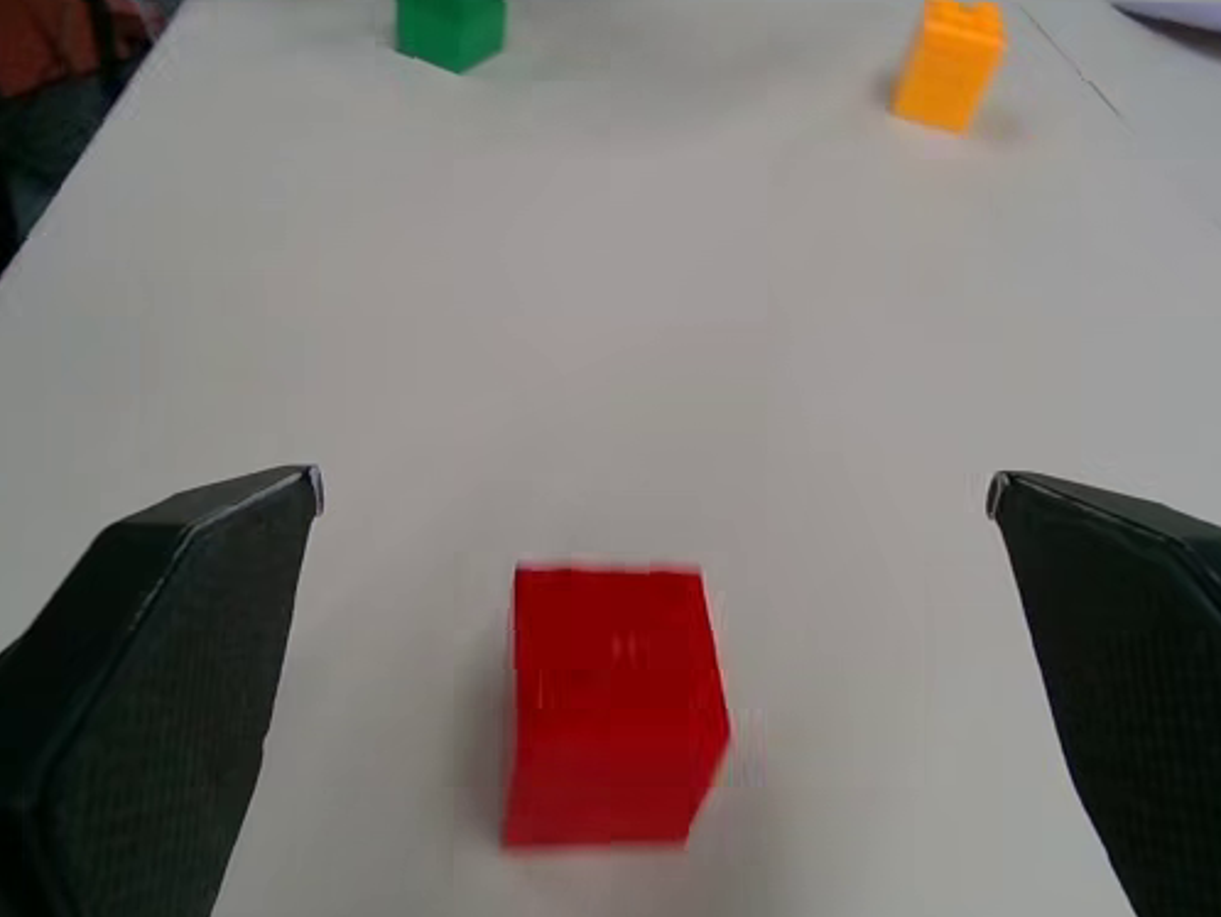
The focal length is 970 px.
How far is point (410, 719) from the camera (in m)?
0.171
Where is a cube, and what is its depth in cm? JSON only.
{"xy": [619, 692], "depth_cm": 14.2}
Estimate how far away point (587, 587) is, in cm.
15.5
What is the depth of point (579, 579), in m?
0.156
